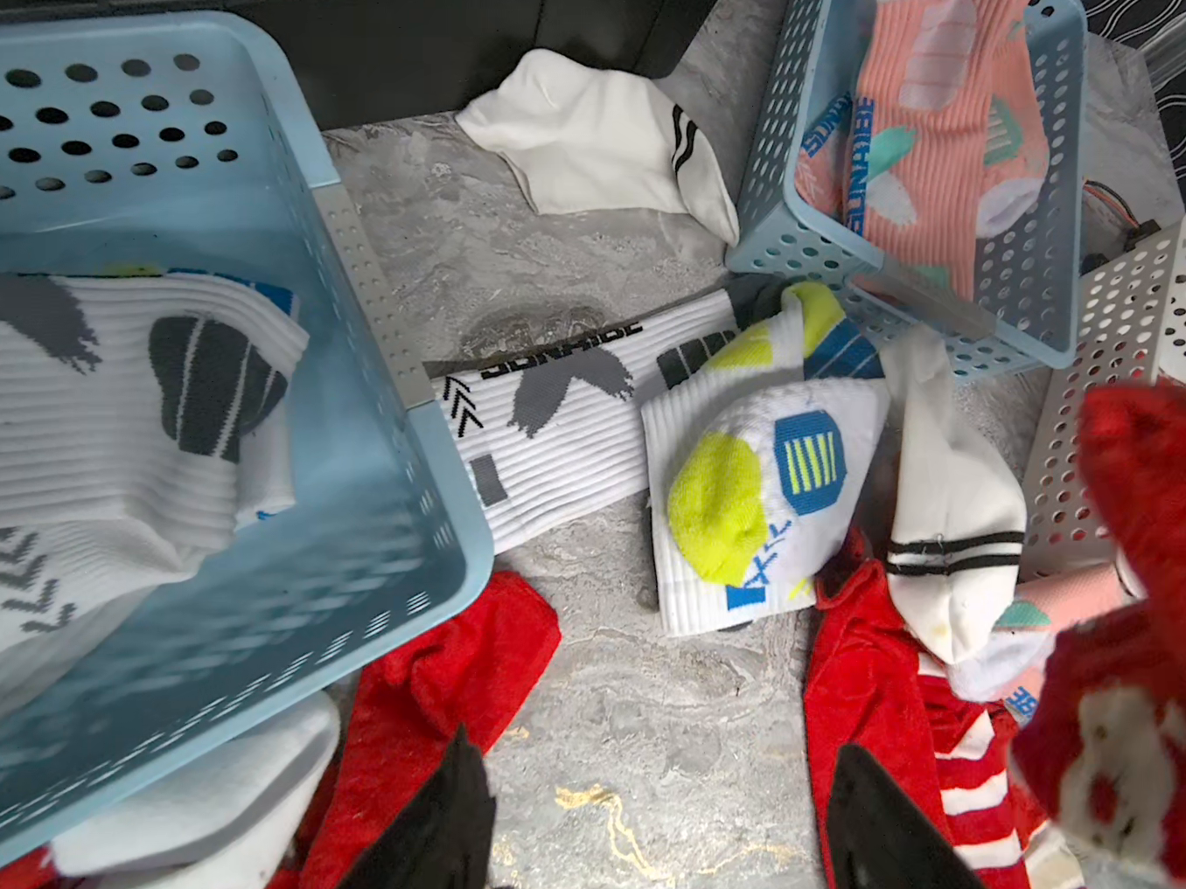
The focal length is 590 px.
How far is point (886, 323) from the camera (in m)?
0.36
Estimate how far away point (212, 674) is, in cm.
22.7
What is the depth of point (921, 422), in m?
0.31
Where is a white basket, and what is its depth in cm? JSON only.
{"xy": [1150, 336], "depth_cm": 39.8}
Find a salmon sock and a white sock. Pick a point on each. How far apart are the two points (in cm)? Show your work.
Salmon sock: pixel (946, 20), depth ≈ 35.7 cm
White sock: pixel (596, 140), depth ≈ 33.6 cm
Gap in the image plane ≈ 22.5 cm
Depth gap = 35.7 - 33.6 = 2.1 cm
Straight-line distance = √(gap in the image plane² + depth gap²) = √(22.5² + 2.1²) = 22.6 cm
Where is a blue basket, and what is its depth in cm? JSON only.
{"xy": [363, 566], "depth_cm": 25.6}
